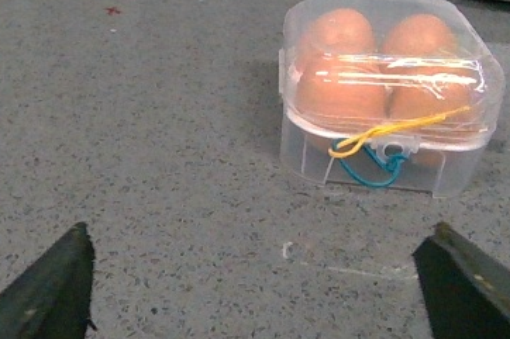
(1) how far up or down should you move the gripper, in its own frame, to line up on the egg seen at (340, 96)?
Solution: 0.044 metres down.
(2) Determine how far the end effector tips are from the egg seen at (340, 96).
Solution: Approx. 0.160 metres.
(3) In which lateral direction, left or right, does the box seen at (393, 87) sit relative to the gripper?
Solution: Right.
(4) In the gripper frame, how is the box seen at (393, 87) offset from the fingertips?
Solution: 0.076 metres to the right; 0.041 metres down; 0.147 metres forward.
